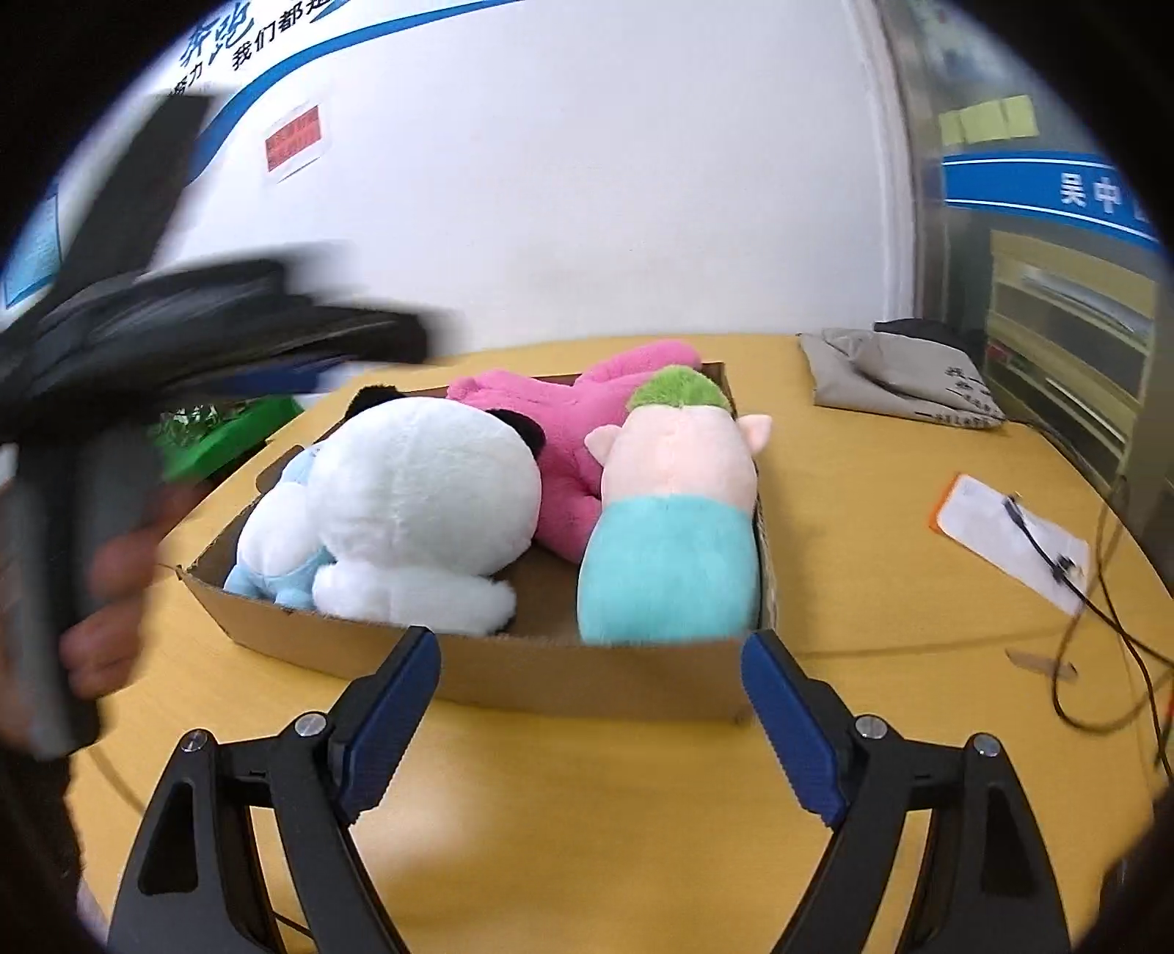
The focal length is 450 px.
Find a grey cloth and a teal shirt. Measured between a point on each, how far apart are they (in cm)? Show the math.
Grey cloth: pixel (878, 372), depth ~ 51.3 cm
Teal shirt: pixel (670, 568), depth ~ 19.8 cm
Offset across the image ~ 42.0 cm
Depth offset = 51.3 - 19.8 = 31.5 cm
Total distance = sqrt(offset across the image**2 + depth offset**2) = sqrt(42.0**2 + 31.5**2) = 52.5 cm
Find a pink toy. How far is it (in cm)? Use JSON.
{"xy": [569, 412], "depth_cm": 36.8}
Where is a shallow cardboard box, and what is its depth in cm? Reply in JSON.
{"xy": [536, 667], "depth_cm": 20.6}
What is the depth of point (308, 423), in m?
0.793
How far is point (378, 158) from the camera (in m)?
0.749
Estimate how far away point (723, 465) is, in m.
0.229
